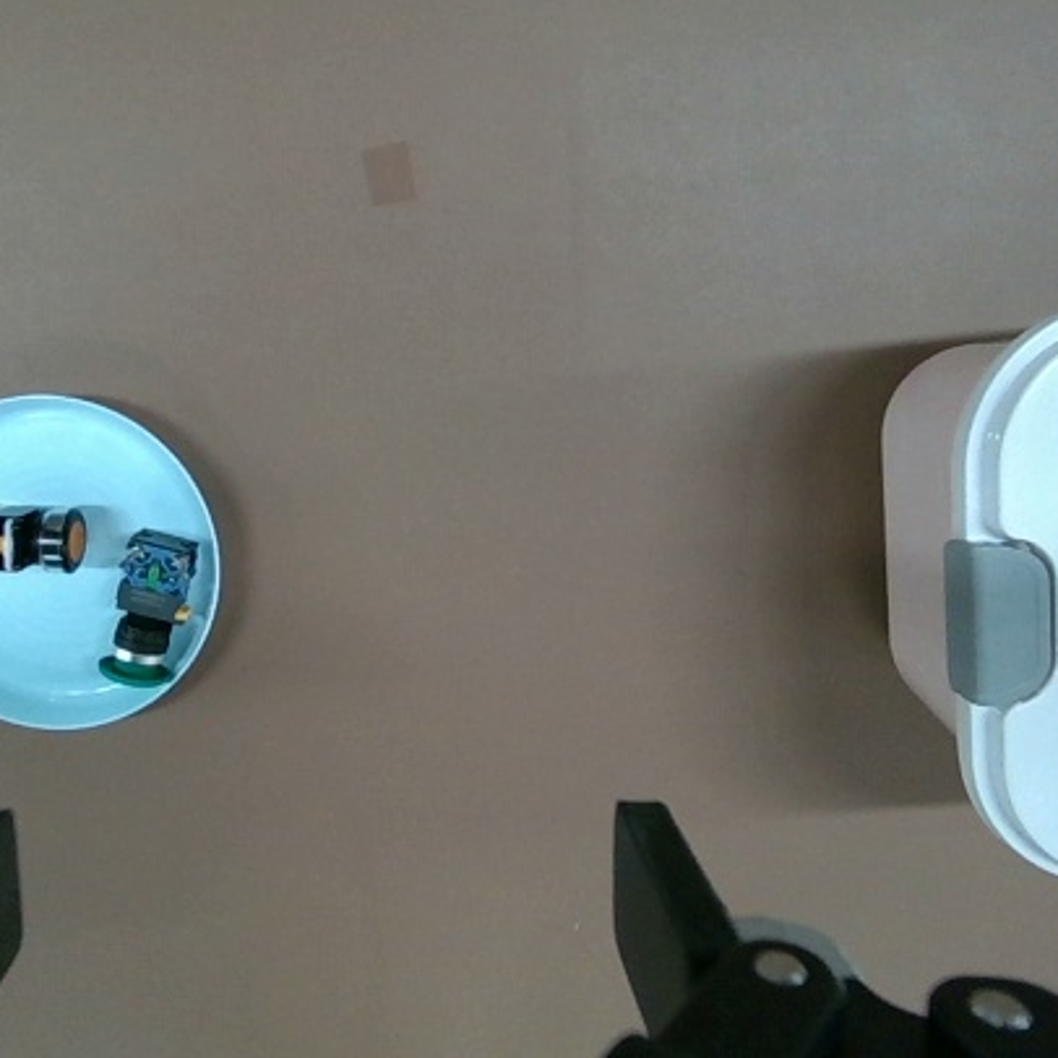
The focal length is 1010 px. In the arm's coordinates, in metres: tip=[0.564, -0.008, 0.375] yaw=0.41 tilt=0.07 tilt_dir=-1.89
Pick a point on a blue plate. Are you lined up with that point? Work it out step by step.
Blue plate: pixel (16, 642)
Spot straight below the gripper: (402, 456)
Error right in the picture ~ -0.217 m
Error up in the picture ~ -0.101 m
Picture right, in the arm's axes = (cos(yaw), sin(yaw)) = (cos(0.41), sin(0.41)) = (0.917, 0.399)
Picture up, in the arm's axes = (-sin(yaw), cos(yaw)) = (-0.399, 0.917)
Move = error right * picture right + error up * picture up = -0.217 * (0.917, 0.399) + (-0.101) * (-0.399, 0.917) = (-0.159, -0.179) m
Target = tip + move = (0.564, -0.008) + (-0.159, -0.179) = (0.405, -0.187) m
Length of the move = sqrt((-0.159)**2 + (-0.179)**2) = 0.239 m
Lined up (within 0.02 m)? 0.239 >= 0.02, so no
